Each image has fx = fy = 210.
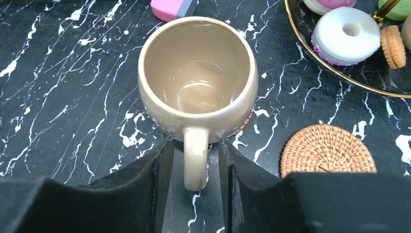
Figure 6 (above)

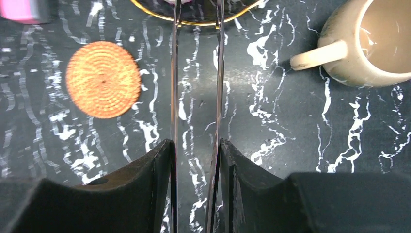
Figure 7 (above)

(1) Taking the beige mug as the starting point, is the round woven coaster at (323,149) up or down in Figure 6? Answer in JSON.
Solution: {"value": "down"}
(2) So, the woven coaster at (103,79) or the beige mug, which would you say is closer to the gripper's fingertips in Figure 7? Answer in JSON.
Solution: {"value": "beige mug"}
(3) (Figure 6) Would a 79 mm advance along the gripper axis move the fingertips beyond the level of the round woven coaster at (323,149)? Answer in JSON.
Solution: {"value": true}
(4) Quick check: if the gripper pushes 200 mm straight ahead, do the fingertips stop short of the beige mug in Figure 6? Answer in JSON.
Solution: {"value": false}
